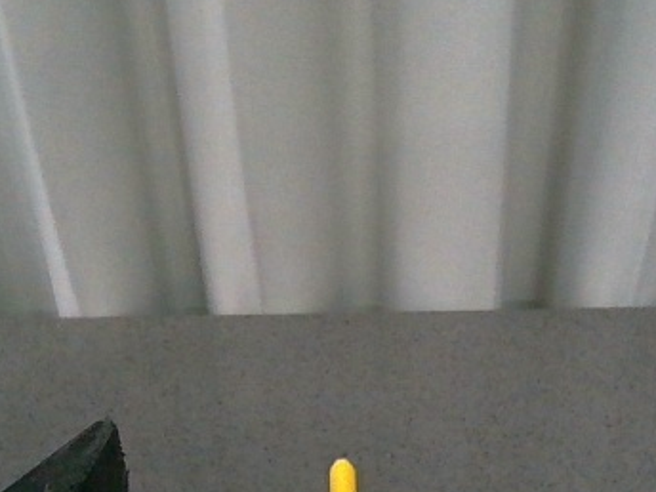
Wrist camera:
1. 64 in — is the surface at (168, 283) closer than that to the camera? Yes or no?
yes
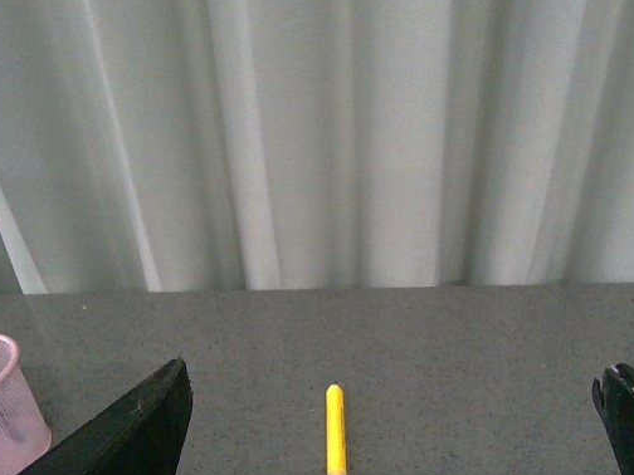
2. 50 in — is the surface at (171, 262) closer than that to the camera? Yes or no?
yes
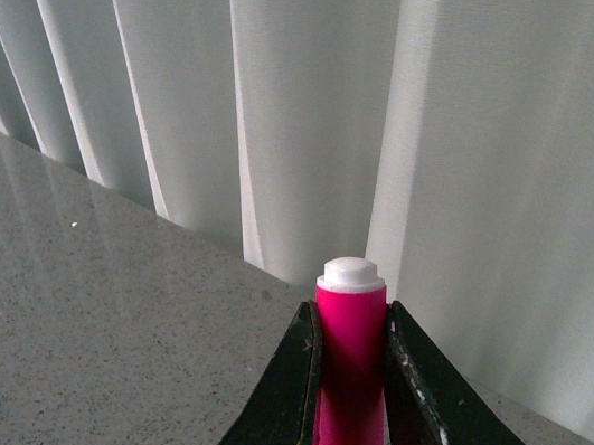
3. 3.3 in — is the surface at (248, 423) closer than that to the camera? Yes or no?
yes
